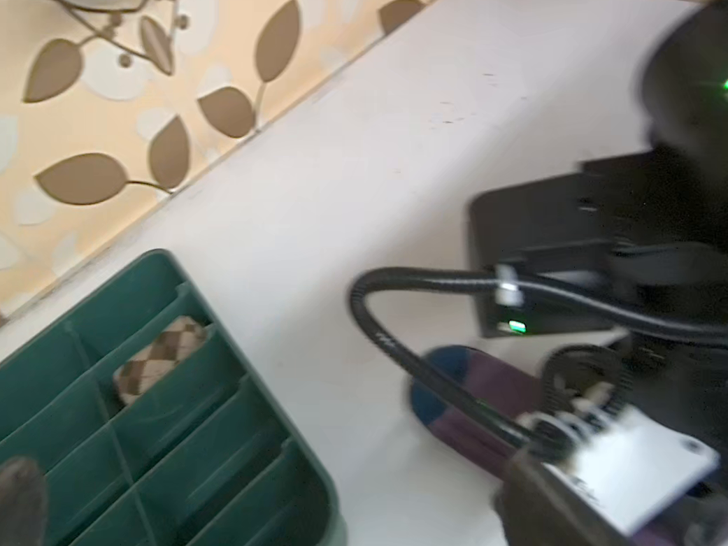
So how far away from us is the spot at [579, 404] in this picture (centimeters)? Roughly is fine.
26
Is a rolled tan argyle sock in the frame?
yes
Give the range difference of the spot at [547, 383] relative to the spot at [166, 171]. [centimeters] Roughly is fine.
-34
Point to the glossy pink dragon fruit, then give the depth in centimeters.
can't see any glossy pink dragon fruit
